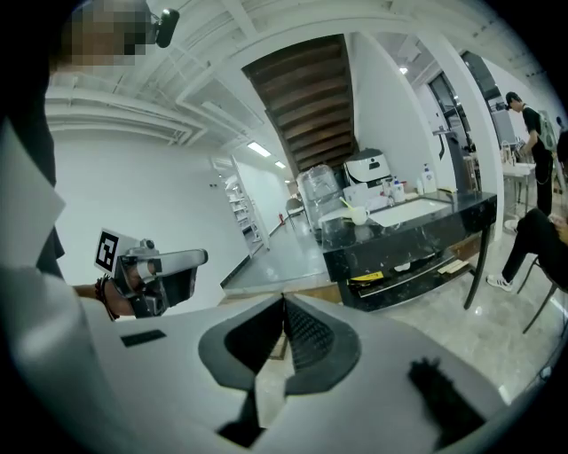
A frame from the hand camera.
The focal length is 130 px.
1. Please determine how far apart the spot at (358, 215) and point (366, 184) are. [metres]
1.0 m
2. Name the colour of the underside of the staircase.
Dark brown
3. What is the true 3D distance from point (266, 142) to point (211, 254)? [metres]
3.2 m
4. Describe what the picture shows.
A fisheye view past a gripper's dark jaws shows a bright indoor space with a counter and sink, the underside of a staircase, a person holding a gripper-like device on the left, and other people on the right.
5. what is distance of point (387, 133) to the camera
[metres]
1.2 m
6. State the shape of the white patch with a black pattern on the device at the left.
Roughly square
